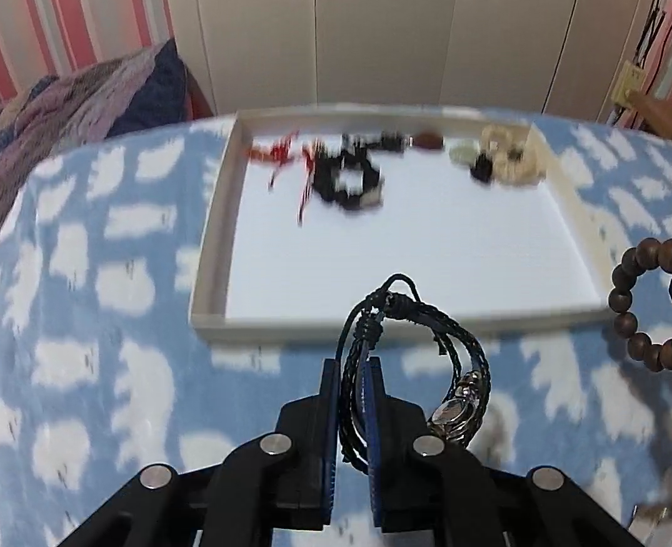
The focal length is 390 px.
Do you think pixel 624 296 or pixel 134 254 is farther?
pixel 134 254

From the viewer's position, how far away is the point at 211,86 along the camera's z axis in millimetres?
1019

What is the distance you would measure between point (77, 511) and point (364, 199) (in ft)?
1.11

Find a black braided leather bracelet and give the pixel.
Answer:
[416, 347]

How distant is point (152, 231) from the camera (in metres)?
0.32

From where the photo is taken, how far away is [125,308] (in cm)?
27.1

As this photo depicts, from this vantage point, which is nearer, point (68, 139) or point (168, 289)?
point (168, 289)

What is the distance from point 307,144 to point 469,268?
0.21 metres

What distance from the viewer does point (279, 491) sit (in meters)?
0.07

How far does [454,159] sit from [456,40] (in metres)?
0.87

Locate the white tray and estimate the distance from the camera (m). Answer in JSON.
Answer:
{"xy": [210, 278], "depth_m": 0.272}

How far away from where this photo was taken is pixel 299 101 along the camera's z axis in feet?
3.63

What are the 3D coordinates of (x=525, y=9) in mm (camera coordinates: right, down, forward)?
(564, -803, 864)

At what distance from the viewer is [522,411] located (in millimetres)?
232

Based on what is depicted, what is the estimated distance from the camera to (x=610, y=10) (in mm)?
811

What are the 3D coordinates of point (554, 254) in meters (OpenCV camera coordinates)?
(0.197, -0.018, 0.310)

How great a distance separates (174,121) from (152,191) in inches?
25.48

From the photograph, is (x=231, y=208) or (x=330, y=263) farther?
(x=231, y=208)

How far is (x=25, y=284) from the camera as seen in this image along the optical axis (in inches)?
11.05
